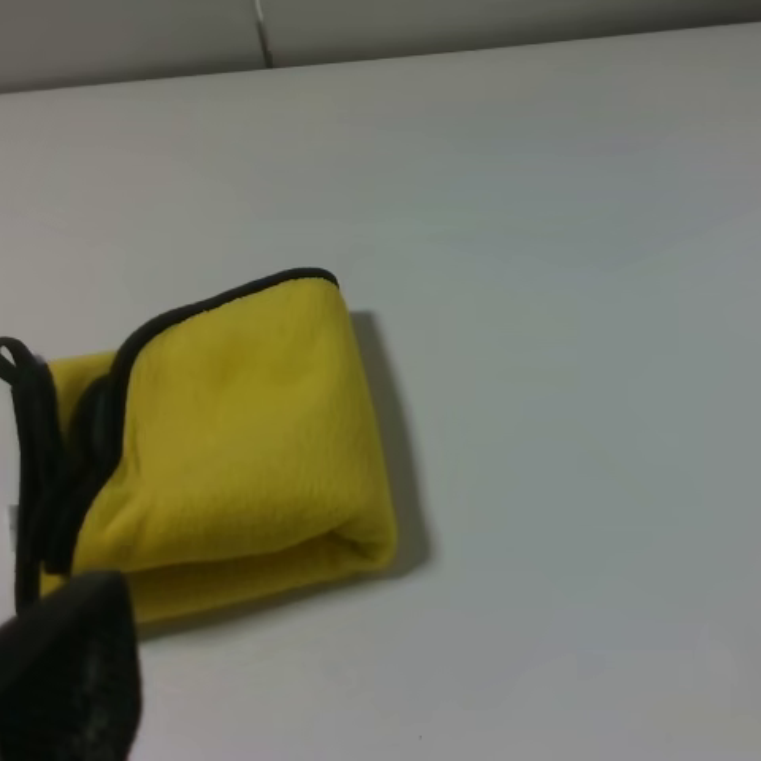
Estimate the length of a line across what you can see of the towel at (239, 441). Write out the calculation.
True size: about 15.8 cm
Edge pixels: (20, 493), (373, 411)
Size in pixels = sqrt((373 - 20)^2 + (493 - 411)^2) = 362 px
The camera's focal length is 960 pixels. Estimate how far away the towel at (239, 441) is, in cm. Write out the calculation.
Depth = focal length * true size / size in pixels = 960 * 15.8 / 362 = 41.9 cm
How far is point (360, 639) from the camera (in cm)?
40.9
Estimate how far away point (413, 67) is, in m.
0.69
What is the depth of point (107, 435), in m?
0.44
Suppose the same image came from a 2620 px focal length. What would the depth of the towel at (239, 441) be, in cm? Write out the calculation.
Depth = focal length * true size / size in pixels = 2620 * 15.8 / 362 = 114.4 cm
